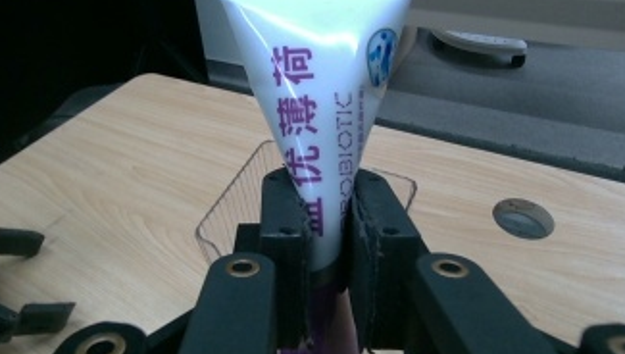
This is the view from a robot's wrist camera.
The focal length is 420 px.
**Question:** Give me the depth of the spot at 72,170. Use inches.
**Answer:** 18.3

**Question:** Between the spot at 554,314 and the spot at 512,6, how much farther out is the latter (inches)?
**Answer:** 36.2

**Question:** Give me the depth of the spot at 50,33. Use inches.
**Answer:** 53.3

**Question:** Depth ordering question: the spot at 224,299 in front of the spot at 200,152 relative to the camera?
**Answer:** yes

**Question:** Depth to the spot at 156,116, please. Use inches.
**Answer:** 21.3

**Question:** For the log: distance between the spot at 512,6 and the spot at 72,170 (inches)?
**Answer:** 49.1

